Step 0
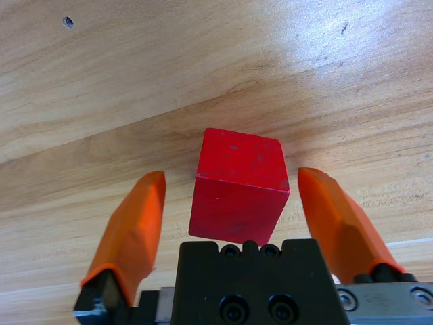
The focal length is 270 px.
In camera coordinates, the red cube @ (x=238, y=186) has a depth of 11.1 cm.
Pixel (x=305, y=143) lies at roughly 14.1 cm from the camera.
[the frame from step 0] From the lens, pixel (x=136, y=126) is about 14.3 cm away.
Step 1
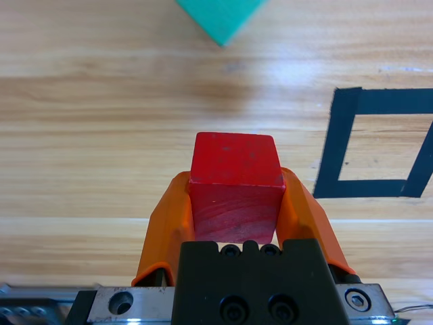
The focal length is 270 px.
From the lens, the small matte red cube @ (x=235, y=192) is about 11.7 cm away.
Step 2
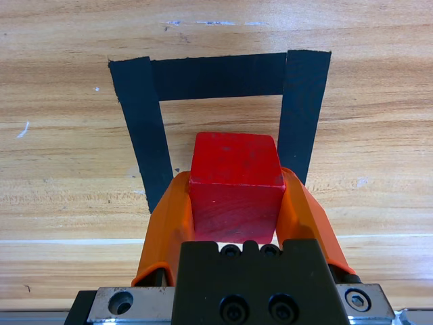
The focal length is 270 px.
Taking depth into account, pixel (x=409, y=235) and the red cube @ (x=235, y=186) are 16.1 cm apart.
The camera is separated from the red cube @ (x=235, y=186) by 11.4 cm.
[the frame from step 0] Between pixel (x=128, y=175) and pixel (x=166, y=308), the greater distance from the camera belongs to pixel (x=128, y=175).
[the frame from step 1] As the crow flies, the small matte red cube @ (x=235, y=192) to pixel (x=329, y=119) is 13.3 cm.
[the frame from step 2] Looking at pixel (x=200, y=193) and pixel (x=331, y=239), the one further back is pixel (x=200, y=193).
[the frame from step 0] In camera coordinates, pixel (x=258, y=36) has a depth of 11.1 cm.
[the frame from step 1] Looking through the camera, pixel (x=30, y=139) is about 22.5 cm away.
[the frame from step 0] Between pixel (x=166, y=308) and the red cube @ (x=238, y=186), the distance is 5.4 cm.
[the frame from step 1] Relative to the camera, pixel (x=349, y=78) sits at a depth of 19.4 cm.
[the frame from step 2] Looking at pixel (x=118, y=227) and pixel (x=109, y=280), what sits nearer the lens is pixel (x=118, y=227).
